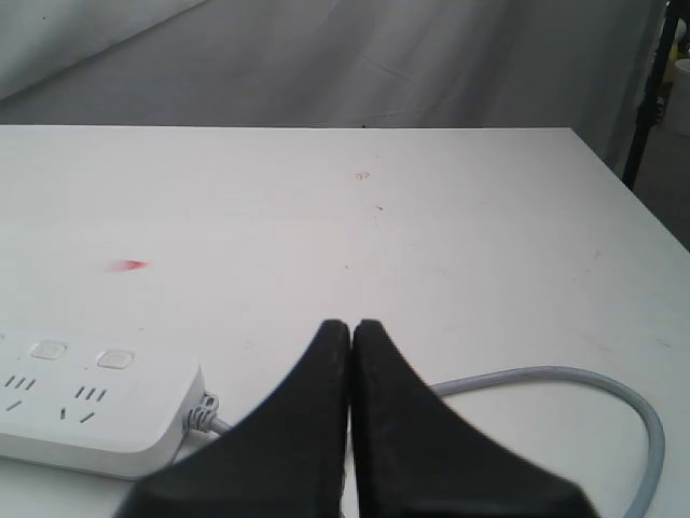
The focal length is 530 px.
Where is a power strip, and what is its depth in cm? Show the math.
Pixel: (85, 404)
Opposite edges: (93, 472), (105, 337)
Apparent size = sqrt((105 - 93)^2 + (472 - 337)^2) = 136 px
Physical size: about 7.6 cm
Depth = focal length * physical size / apparent size = 530 * 7.6 / 136 = 29.6 cm
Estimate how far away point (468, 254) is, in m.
0.46
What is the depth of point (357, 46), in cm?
91.4
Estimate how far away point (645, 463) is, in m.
0.30
